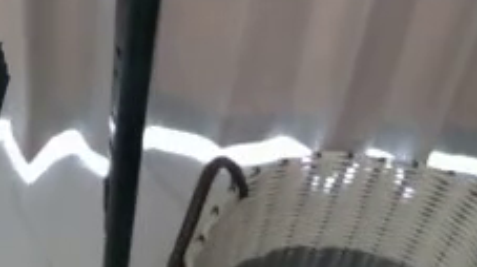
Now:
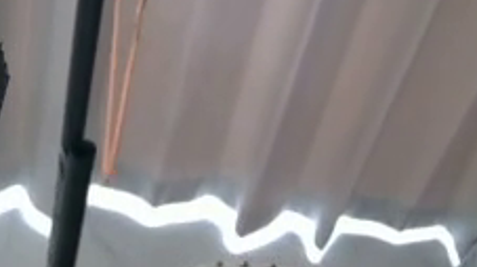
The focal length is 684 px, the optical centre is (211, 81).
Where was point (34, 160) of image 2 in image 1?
[87, 106]
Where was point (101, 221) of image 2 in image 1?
[163, 163]
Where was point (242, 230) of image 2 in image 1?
hidden
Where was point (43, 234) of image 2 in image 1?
[102, 182]
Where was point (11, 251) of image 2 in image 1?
[68, 200]
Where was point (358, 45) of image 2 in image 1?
out of view
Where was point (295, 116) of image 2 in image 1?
[377, 29]
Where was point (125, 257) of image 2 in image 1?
hidden
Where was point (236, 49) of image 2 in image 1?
out of view
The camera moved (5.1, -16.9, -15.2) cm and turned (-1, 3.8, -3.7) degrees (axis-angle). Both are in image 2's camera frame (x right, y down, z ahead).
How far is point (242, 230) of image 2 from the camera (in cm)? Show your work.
Same point in image 1: hidden, so can't triangulate
Depth by eye ≈ 155.7 cm
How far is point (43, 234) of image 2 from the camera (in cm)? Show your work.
Same point in image 1: (102, 182)
Lens distortion: small
Without the rotation = (102, 182) rotated by (1, -3.8, 3.7) degrees = (49, 162)
Parallax in y = 162 − 234 = -72 px
Pixels from centre = 162 − 81 = 81 px
Depth = (focal length × move down − pixels from centre × move ahead) ÷ parallax = (684 × (-16.9) − 81 × (-15.2)) ÷ (-72) = (-11559.6 − (-1231.2)) ÷ (-72) = -10328.4 ÷ (-72) = 143.4 cm
